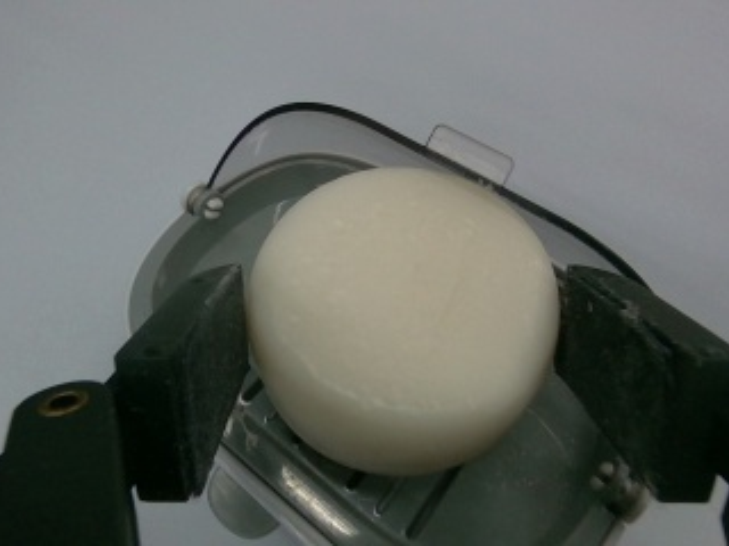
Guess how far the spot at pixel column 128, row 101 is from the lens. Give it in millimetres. approx. 226 mm
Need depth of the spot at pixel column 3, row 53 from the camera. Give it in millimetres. approx. 253 mm
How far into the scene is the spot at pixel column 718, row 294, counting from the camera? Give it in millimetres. approx. 155 mm
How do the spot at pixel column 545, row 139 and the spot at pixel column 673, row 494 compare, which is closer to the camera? the spot at pixel column 673, row 494
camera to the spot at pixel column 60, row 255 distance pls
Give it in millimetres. approx. 198 mm
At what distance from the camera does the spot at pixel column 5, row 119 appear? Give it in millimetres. approx. 235 mm
